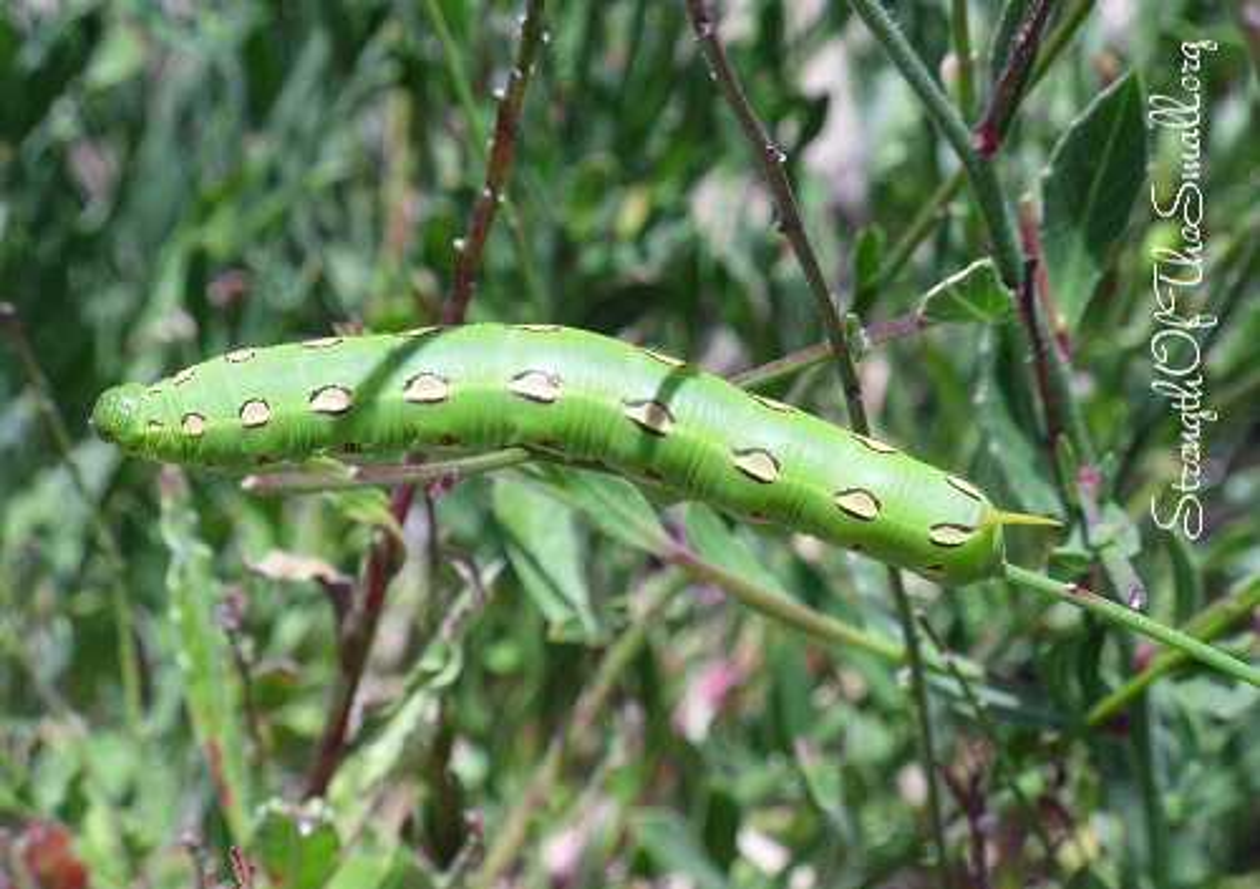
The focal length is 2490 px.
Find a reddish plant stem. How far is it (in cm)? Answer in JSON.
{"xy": [356, 645], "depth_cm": 21.4}
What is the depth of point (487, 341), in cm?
18.3
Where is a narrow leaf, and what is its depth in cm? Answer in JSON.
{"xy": [1092, 195], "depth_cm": 20.7}
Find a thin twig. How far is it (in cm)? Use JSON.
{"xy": [837, 348], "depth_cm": 18.4}
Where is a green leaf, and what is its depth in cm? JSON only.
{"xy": [205, 656], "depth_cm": 22.6}
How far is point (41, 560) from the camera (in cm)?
28.1
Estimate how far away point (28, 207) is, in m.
0.298
